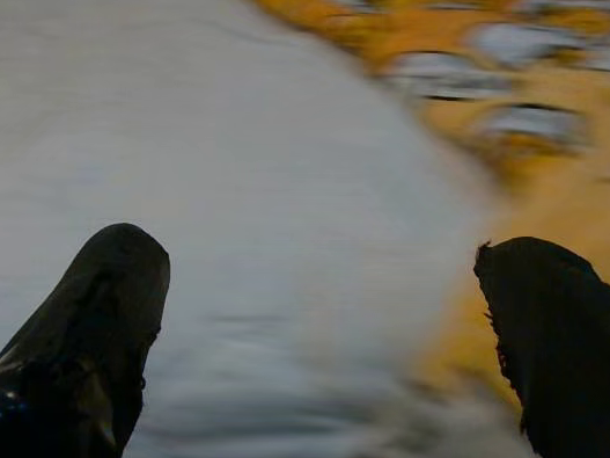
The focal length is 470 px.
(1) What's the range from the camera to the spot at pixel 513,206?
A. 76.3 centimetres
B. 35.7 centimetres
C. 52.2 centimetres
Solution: B
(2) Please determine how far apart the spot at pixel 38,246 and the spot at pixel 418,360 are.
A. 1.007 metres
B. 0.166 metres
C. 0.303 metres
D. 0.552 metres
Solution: C
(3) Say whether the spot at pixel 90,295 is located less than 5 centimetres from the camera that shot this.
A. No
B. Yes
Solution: A
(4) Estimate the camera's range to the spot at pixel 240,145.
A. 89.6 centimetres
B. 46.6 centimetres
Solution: B
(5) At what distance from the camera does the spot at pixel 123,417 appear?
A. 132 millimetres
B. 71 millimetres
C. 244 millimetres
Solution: B
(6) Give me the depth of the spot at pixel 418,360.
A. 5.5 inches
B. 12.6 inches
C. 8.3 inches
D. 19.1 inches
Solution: B
